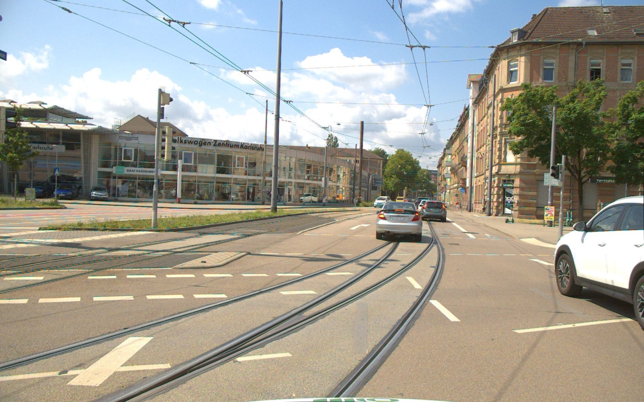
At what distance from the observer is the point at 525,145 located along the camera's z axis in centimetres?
4914

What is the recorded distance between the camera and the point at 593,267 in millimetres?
8395

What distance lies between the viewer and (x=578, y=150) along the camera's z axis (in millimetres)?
40927

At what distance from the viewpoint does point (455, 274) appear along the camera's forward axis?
437 inches

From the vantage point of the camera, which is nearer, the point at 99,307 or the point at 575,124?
the point at 99,307

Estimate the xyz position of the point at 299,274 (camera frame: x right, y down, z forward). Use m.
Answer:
(-0.54, 1.39, 10.28)

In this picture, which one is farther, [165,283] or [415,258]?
[415,258]

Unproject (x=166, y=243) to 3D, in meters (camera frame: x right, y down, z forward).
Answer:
(-4.48, 1.20, 15.11)

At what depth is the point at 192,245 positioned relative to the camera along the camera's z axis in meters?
14.5

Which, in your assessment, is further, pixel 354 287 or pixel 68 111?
pixel 68 111

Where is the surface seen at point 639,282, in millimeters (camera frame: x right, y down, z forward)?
(4072, 1054, 7065)

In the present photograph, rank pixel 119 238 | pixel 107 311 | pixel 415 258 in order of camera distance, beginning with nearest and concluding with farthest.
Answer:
pixel 107 311 → pixel 415 258 → pixel 119 238

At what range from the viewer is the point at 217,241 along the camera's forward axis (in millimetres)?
16025

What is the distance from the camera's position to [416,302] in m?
8.01

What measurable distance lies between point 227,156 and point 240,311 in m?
65.7

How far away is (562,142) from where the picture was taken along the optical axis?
41.2 m

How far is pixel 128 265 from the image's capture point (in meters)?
10.6

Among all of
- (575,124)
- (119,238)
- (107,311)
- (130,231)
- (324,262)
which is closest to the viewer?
(107,311)

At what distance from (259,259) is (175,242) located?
13.9 ft

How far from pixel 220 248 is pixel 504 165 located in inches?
1661

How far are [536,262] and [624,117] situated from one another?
35698 millimetres

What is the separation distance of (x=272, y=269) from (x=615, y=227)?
608 centimetres

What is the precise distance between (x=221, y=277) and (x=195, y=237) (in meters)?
7.65
